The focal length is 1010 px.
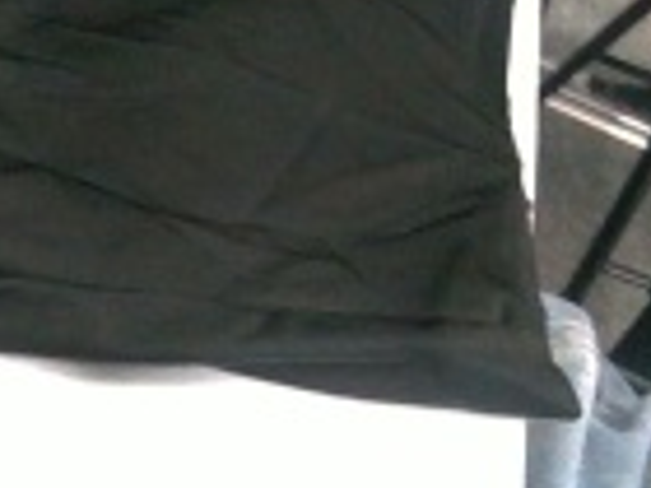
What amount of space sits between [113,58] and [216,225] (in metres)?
0.049

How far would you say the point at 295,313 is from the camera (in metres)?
0.207

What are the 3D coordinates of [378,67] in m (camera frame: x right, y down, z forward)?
(0.013, -0.045, 0.263)

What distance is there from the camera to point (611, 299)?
1.111 m

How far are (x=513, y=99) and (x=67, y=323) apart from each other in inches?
5.80

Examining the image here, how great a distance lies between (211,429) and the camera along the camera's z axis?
0.187 metres

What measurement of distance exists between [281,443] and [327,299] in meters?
0.034

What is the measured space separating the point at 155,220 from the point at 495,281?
0.078 meters

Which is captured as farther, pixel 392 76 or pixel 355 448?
pixel 392 76

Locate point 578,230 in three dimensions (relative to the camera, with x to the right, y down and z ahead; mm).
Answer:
(260, -16, 1144)

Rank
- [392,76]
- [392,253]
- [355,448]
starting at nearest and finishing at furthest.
[355,448]
[392,253]
[392,76]

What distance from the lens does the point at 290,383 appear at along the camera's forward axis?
199mm

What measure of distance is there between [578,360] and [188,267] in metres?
0.175

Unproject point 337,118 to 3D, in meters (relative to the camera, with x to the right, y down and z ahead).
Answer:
(0.002, -0.030, 0.246)

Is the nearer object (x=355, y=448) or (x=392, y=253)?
(x=355, y=448)

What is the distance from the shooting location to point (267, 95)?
0.240 meters

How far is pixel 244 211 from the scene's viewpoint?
0.713 feet

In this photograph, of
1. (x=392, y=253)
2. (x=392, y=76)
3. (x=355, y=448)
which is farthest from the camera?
(x=392, y=76)

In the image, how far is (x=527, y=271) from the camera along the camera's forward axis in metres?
0.242

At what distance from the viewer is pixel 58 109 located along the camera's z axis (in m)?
0.210

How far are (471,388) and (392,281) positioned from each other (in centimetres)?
2.7

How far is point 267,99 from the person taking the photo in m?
0.240
